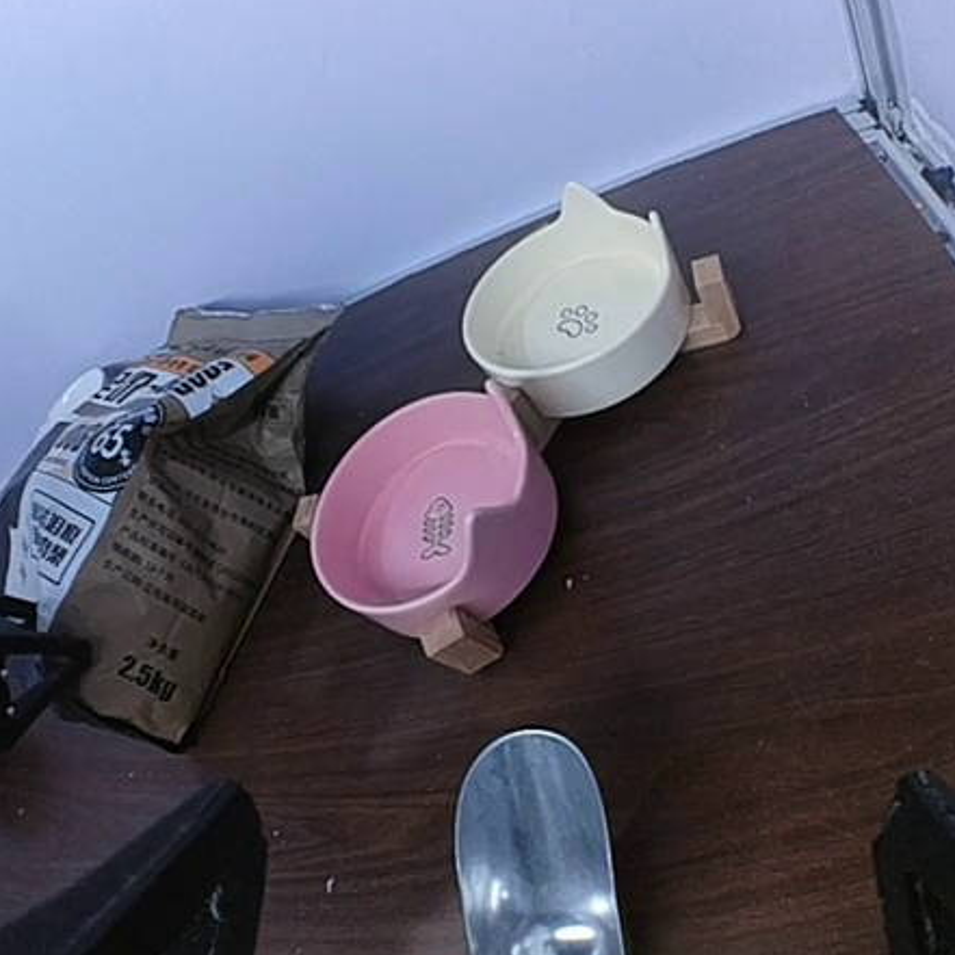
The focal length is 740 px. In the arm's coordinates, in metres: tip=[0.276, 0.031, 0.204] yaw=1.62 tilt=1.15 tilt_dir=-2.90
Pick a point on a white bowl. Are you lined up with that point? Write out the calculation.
White bowl: at (574, 321)
Where the gripper would land if lowered vertically: (784, 893)
Offset right in the image ~ -0.065 m
Offset up in the image ~ 0.308 m
Image right, in the arm's axes = (cos(yaw), sin(yaw)) = (cos(1.62), sin(1.62)) = (-0.049, 0.999)
Image up, in the arm's axes = (-sin(yaw), cos(yaw)) = (-0.999, -0.049)
Move = offset right * image right + offset up * image up = -0.065 * (-0.049, 0.999) + 0.308 * (-0.999, -0.049) = (-0.305, -0.080) m
Target = tip + move = (0.276, 0.031) + (-0.305, -0.080) = (-0.029, -0.049) m
Distance to move = sqrt((-0.305)**2 + (-0.080)**2) = 0.315 m
Lined up (within 0.02 m)? 0.315 >= 0.02, so no
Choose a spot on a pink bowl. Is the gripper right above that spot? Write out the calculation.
Pink bowl: at (434, 518)
Where the gripper would land if lowered vertically: (784, 893)
Offset right in the image ~ -0.149 m
Offset up in the image ~ 0.196 m
Image right, in the arm's axes = (cos(yaw), sin(yaw)) = (cos(1.62), sin(1.62)) = (-0.049, 0.999)
Image up, in the arm's axes = (-sin(yaw), cos(yaw)) = (-0.999, -0.049)
Move = offset right * image right + offset up * image up = -0.149 * (-0.049, 0.999) + 0.196 * (-0.999, -0.049) = (-0.189, -0.158) m
Target = tip + move = (0.276, 0.031) + (-0.189, -0.158) = (0.087, -0.127) m
Distance to move = sqrt((-0.189)**2 + (-0.158)**2) = 0.246 m
Lined up (within 0.02 m)? 0.246 >= 0.02, so no
